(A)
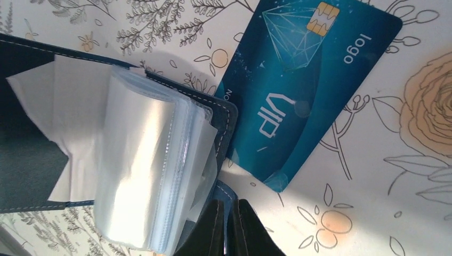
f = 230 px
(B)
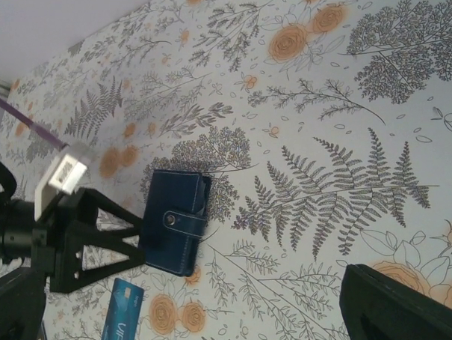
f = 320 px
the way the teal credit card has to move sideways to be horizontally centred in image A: left.
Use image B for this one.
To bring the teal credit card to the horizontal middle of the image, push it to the right.
